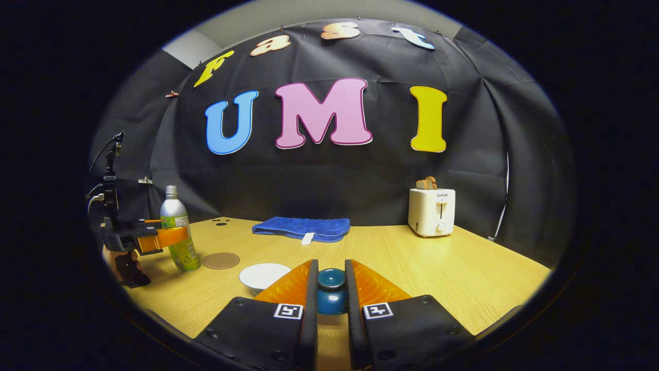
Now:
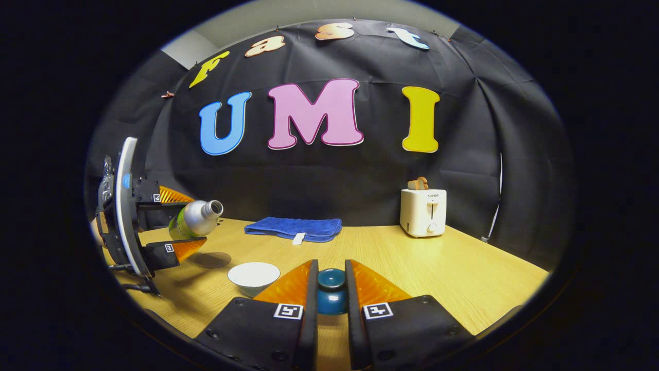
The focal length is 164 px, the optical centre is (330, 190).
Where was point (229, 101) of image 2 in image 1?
[236, 100]
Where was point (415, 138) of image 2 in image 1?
[423, 138]
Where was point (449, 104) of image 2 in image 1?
[456, 104]
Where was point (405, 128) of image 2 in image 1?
[414, 128]
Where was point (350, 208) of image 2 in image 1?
[359, 208]
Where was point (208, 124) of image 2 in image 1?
[214, 123]
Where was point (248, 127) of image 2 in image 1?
[255, 126]
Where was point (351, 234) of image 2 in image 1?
[360, 234]
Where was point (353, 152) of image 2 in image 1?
[362, 152]
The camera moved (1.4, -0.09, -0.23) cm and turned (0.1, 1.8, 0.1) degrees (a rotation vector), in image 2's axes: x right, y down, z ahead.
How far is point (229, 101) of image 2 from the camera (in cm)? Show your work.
Same point in image 1: (236, 100)
Lens distortion: too large to triangulate
Depth ≈ 59.3 cm
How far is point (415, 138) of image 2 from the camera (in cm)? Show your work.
Same point in image 1: (423, 138)
Lens distortion: too large to triangulate
Depth ≈ 53.1 cm
